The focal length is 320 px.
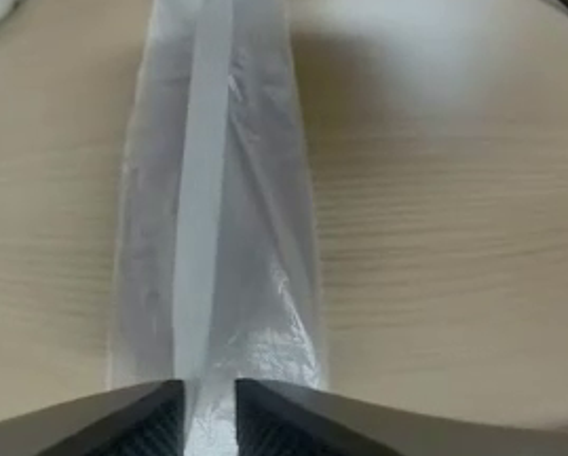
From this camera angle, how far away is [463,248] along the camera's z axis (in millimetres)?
160

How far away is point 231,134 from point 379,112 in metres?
0.09

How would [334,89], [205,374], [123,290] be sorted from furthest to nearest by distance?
[334,89]
[123,290]
[205,374]

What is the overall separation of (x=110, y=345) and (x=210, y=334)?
0.06 metres

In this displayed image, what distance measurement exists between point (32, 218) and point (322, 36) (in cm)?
24.1

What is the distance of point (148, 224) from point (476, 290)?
177mm

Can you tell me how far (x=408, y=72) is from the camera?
193 millimetres

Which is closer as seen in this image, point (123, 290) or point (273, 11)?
point (123, 290)

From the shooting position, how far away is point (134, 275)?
0.16 metres

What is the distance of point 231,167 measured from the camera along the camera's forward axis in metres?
0.17

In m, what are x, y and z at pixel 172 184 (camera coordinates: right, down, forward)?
(-0.063, -0.025, 0.173)

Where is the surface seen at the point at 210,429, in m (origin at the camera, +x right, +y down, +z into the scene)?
(-0.031, 0.096, 0.134)

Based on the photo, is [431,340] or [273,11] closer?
[431,340]

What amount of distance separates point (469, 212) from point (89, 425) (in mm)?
188

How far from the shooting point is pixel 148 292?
15.9cm

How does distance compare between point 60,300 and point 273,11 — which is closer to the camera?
point 60,300

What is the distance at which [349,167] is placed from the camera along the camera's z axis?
0.17 meters

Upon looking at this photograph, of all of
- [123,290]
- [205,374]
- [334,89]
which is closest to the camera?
[205,374]

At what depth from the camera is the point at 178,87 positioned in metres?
0.20

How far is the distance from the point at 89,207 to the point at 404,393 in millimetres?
204

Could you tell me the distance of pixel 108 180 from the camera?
182 millimetres

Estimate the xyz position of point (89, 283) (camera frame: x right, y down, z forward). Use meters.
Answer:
(-0.112, 0.034, 0.162)

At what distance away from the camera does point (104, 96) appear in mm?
205
